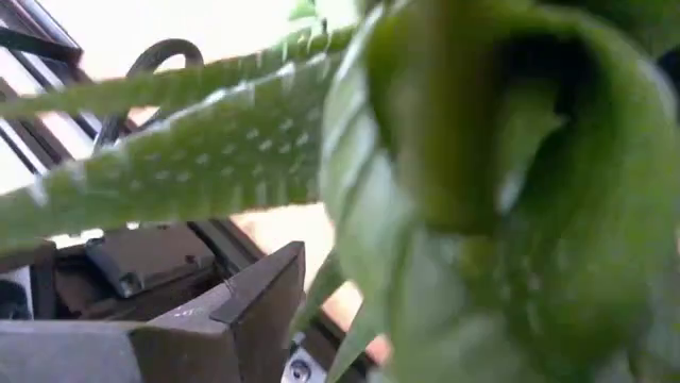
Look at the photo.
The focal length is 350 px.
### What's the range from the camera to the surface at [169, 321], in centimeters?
6.0 centimeters

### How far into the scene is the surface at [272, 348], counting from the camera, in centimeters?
8.0 centimeters

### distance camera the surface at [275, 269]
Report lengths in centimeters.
8.4 centimeters

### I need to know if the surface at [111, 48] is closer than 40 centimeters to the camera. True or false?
true

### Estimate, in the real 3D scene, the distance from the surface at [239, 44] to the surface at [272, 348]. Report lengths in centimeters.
14.4 centimeters

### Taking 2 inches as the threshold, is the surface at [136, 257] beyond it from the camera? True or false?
true

